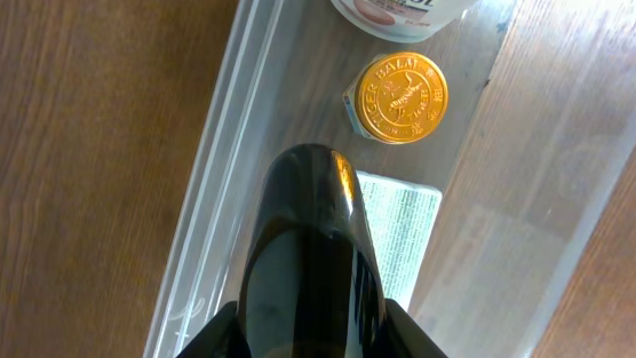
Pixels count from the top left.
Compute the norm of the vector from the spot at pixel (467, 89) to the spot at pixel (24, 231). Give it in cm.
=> I'd say 28 cm.
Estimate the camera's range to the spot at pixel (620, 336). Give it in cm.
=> The depth is 24 cm.
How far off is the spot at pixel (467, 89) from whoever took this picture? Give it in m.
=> 0.21 m.
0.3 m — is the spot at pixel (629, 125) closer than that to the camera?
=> Yep
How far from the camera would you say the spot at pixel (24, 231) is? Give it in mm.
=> The depth is 230 mm.
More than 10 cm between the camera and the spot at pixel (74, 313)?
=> Yep
